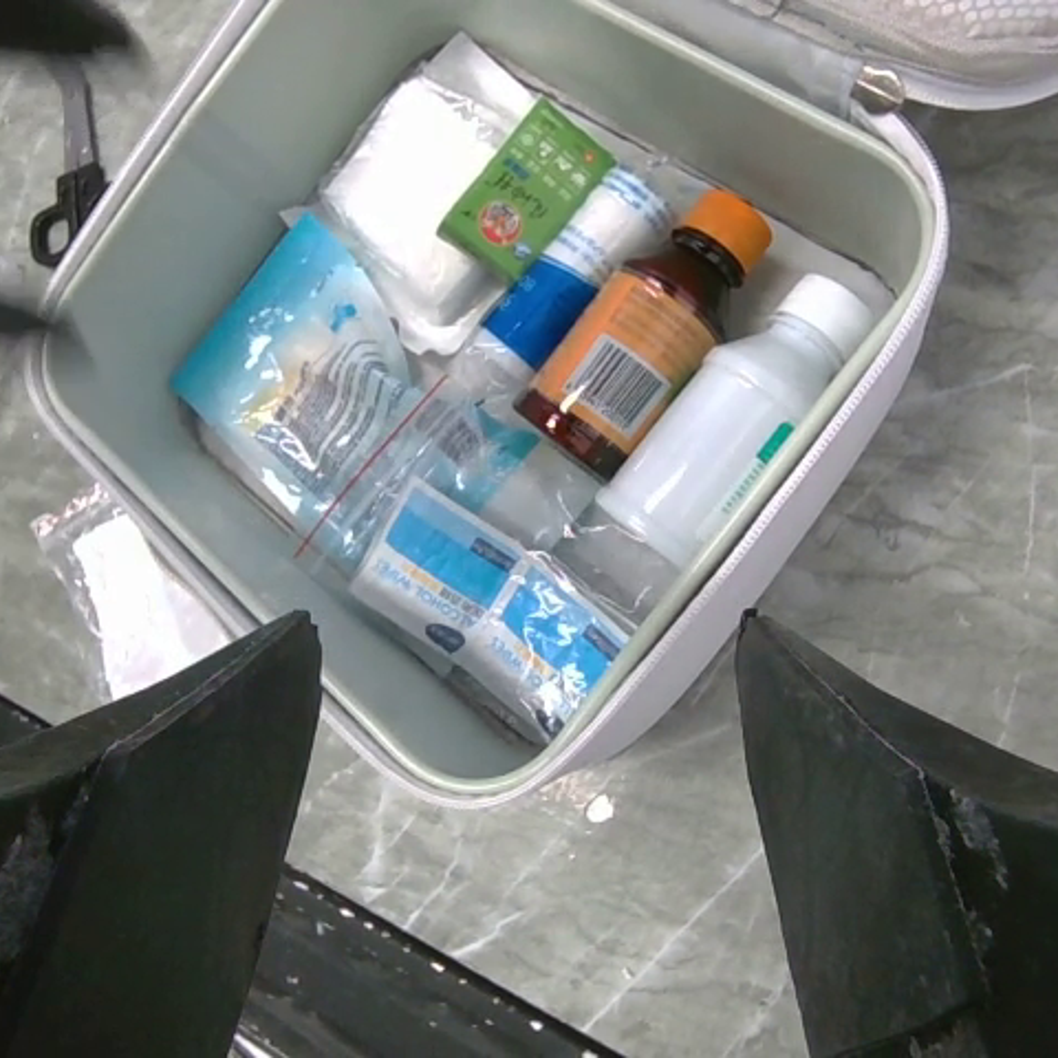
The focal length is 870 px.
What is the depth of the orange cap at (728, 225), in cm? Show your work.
Physical size ≈ 2.8 cm
Endpoints: (697, 203), (766, 251)
Apparent size = √((766 − 697)² + (251 − 203)²) = 84 px
Depth = focal length × physical size / apparent size = 870 × 2.8 / 84 = 29.0 cm
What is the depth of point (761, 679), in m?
0.13
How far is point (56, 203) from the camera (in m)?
0.43
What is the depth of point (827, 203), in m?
0.27
